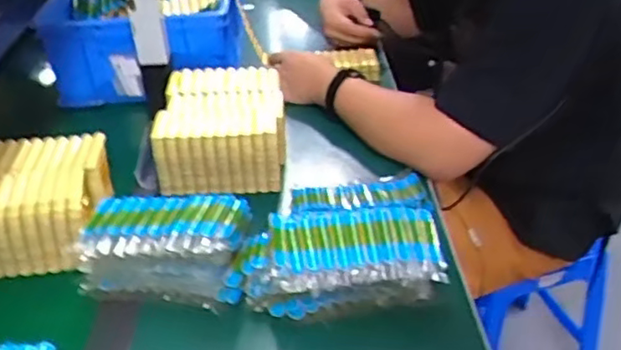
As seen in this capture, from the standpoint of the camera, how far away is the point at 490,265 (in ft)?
3.527

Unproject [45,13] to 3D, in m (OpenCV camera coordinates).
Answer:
(-0.483, -0.294, 1.154)

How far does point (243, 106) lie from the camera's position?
34.07 inches

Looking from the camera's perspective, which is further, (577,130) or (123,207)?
(577,130)

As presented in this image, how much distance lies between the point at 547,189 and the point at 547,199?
0.022 m

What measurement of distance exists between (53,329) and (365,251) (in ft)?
2.639

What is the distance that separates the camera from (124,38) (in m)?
0.989

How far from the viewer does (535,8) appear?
1025mm

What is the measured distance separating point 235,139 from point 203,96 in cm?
12.6

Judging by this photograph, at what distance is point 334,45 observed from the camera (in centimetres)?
123.3

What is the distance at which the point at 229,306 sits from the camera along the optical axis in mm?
653

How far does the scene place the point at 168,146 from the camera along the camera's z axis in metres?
0.797

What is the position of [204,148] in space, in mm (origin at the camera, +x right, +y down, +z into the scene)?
(-134, -33, 800)

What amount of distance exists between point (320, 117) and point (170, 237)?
0.434 metres

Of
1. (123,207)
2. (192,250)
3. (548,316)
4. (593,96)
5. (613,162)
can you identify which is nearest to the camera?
(192,250)

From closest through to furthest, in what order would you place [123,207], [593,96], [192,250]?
[192,250], [123,207], [593,96]

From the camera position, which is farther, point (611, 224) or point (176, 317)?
point (611, 224)

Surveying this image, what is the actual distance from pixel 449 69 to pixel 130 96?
60.0 cm

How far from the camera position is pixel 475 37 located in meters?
1.072

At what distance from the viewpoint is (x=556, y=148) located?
965mm

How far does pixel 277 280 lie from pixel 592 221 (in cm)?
69.3

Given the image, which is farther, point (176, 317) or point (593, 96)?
point (593, 96)

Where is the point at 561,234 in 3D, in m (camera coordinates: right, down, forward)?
(0.428, 0.102, 1.078)
